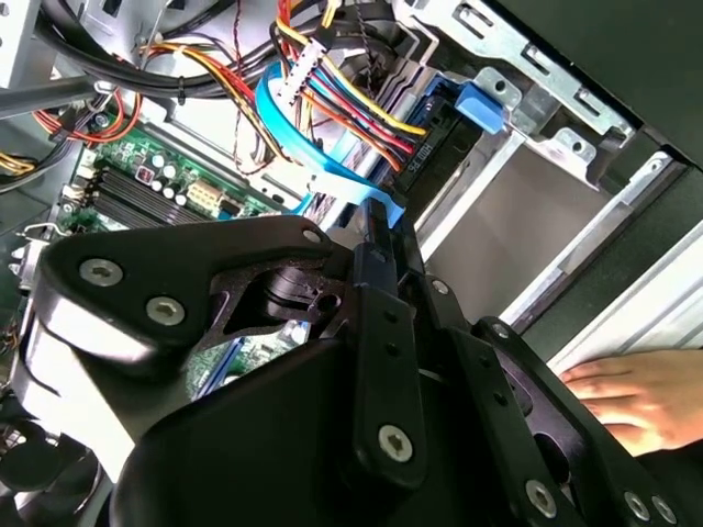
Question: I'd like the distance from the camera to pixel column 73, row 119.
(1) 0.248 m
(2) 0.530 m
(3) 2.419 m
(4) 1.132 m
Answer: 1

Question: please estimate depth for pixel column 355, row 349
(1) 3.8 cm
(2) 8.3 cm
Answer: 2

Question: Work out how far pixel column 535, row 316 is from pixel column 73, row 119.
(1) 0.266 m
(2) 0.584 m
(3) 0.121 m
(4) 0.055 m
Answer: 1

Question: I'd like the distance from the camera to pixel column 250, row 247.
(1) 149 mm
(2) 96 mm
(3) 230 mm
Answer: 2

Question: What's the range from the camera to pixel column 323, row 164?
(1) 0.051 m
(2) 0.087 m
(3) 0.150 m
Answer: 3

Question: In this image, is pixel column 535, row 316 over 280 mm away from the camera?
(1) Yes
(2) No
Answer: 2

